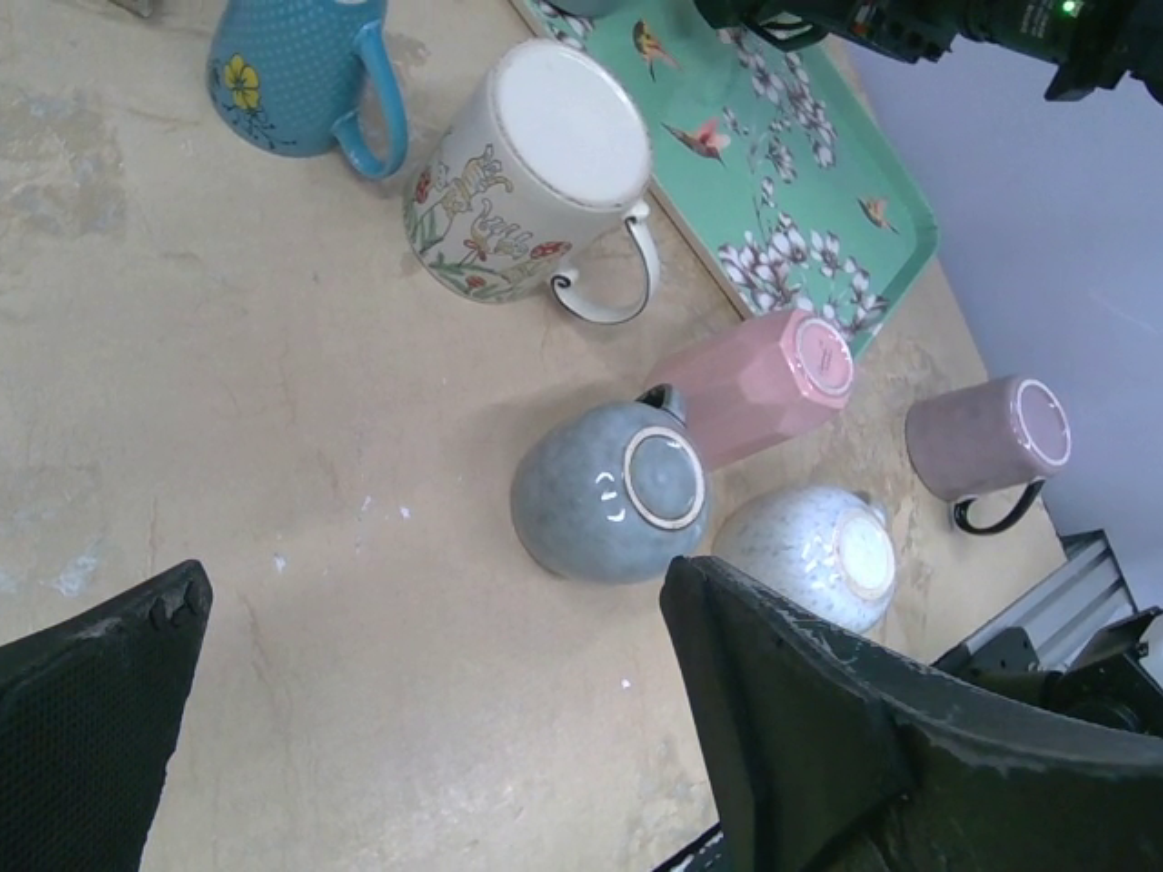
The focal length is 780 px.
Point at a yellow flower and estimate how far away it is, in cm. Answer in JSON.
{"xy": [240, 77], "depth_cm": 39.4}
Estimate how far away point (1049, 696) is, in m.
0.510
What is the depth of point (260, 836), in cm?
34.0
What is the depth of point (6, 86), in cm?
37.2
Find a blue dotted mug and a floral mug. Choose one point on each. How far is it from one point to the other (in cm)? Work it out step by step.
Blue dotted mug: pixel (298, 49), depth ~ 37.3 cm
Floral mug: pixel (529, 186), depth ~ 37.8 cm
Difference across the image ~ 12.9 cm
Depth difference = 37.8 - 37.3 = 0.5 cm
Straight-line distance = sqrt(difference across the image**2 + depth difference**2) = sqrt(12.9**2 + 0.5**2) = 12.9 cm
